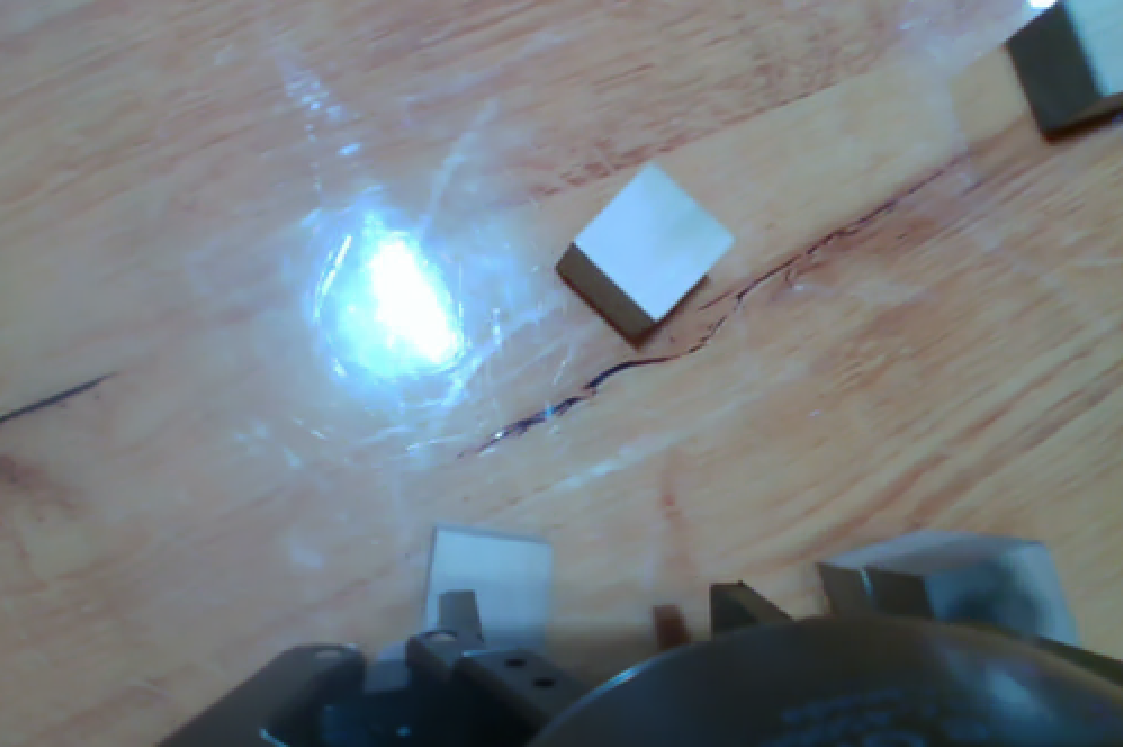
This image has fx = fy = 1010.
[request] Looking at the small pale block at column 647, row 248, how wide is it, in cm?
[reply] 3.8 cm
[request] How far into the scene is the small pale block at column 647, row 248, counting from the camera, in cm?
[reply] 25.8 cm
